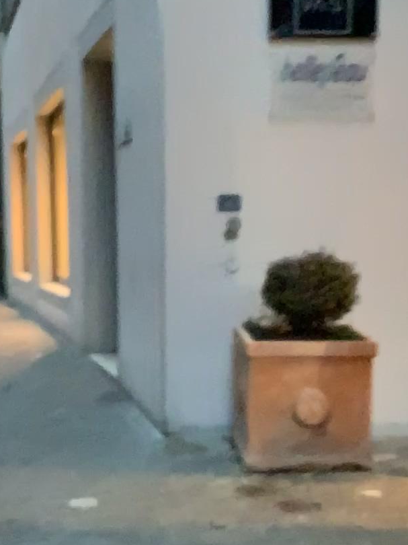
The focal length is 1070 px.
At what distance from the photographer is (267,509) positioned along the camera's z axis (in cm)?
395

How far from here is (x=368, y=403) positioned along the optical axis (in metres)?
4.69

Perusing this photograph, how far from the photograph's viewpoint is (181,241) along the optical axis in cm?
498

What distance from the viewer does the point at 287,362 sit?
446 centimetres

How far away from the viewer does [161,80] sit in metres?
5.01

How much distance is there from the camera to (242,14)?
5056 mm

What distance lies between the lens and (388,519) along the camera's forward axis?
3815 mm

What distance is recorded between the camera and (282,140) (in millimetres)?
5039
